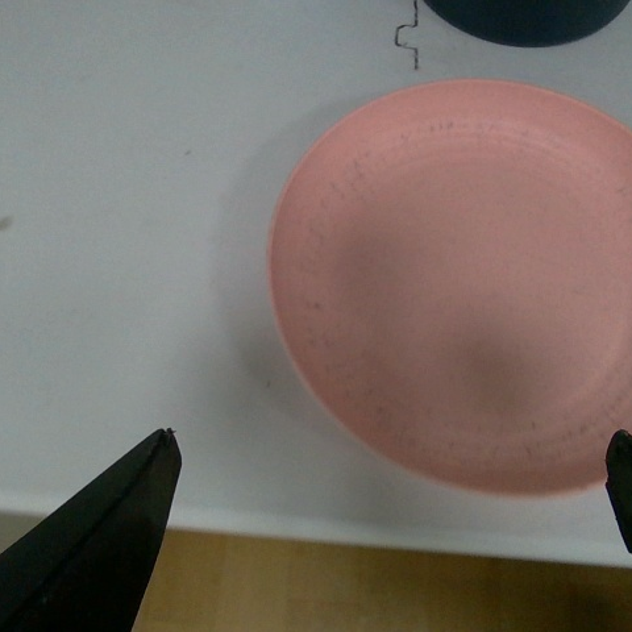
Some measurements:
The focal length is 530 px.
how far forward along the approach axis is the pink plate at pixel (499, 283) relative to the finger tips
[mm] Answer: 176 mm
What's the sideways correction so the jaws line up with the pink plate? [mm] Answer: right by 80 mm
